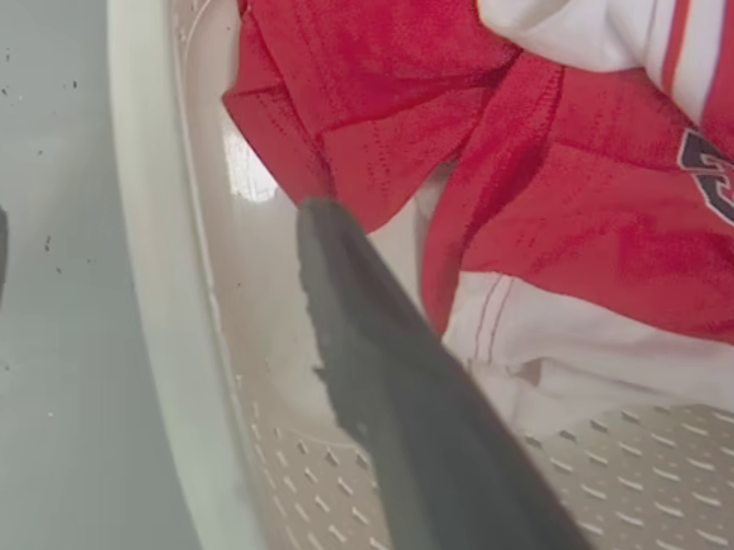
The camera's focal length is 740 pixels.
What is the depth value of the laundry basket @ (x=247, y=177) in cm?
29.2 centimeters
